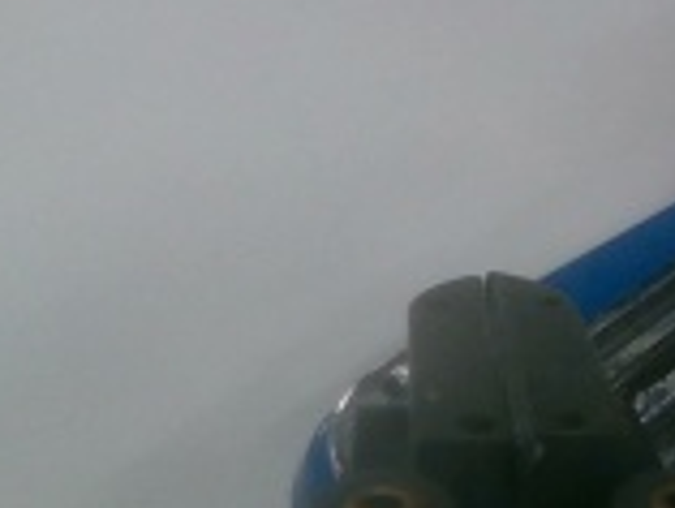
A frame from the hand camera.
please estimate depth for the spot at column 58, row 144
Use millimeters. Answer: That's 194 millimeters.
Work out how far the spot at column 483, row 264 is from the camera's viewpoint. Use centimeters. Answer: It's 17.1 centimeters away.
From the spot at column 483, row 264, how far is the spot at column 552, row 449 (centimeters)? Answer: Somewhere around 9.5 centimeters.
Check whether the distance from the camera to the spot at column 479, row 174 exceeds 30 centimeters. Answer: no
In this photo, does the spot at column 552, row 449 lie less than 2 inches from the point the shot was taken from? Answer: no
